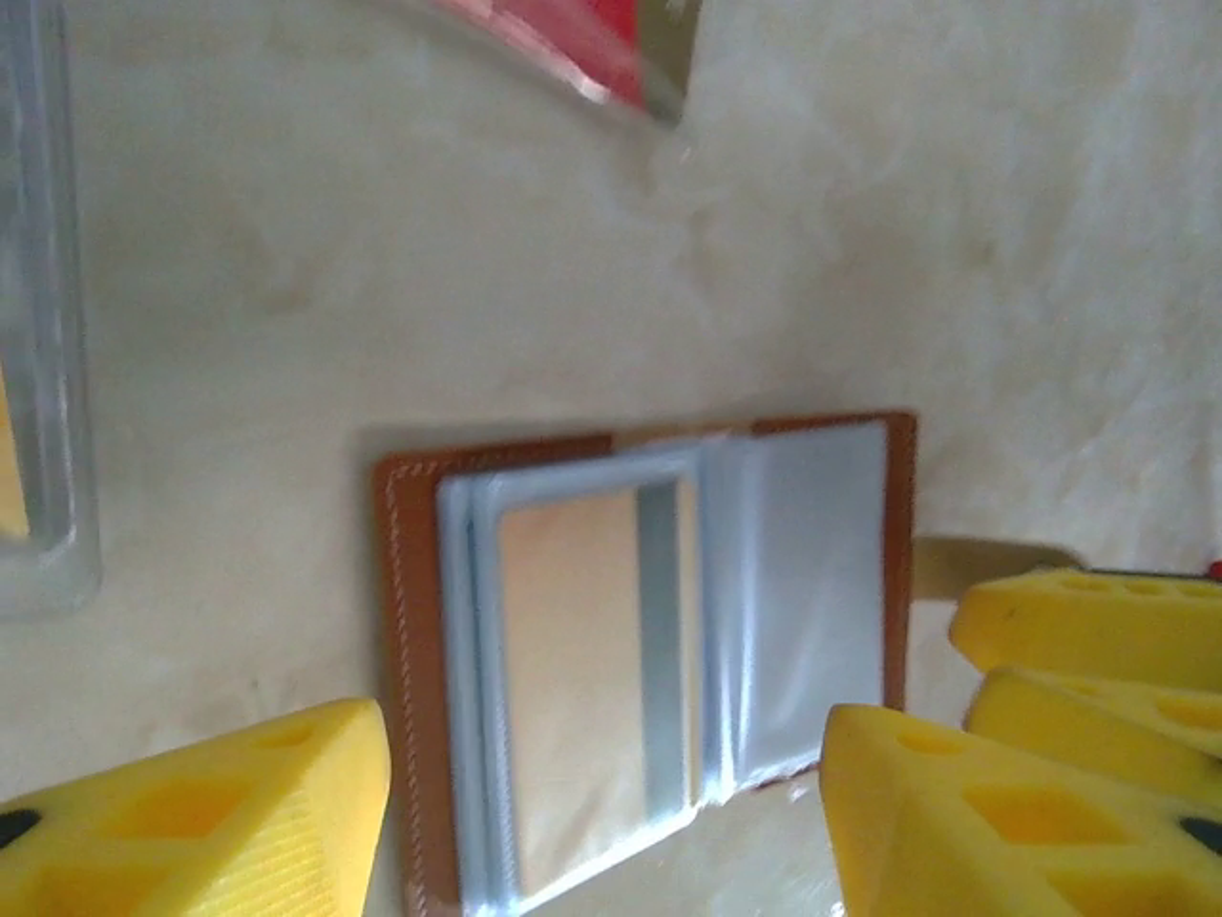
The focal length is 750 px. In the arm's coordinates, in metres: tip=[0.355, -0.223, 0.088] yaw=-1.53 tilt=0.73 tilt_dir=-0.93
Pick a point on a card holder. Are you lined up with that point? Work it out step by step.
Card holder: at (648, 650)
Where the gripper would land if lowered straight down: (406, 623)
Offset right in the picture ≈ 0.057 m
Offset up in the picture ≈ -0.014 m
Picture right, in the arm's axes = (cos(yaw), sin(yaw)) = (cos(-1.53), sin(-1.53)) = (0.041, -0.999)
Picture up, in the arm's axes = (-sin(yaw), cos(yaw)) = (0.999, 0.041)
Move = offset right × picture right + offset up × picture up = 0.057 × (0.041, -0.999) + (-0.014) × (0.999, 0.041) = (-0.012, -0.058) m
Goal = tip + move = (0.355, -0.223) + (-0.012, -0.058) = (0.343, -0.281) m
Distance to move = √((-0.012)² + (-0.058)²) = 0.059 m
Lined up (within 0.02 m)? 0.059 ≥ 0.02, so no
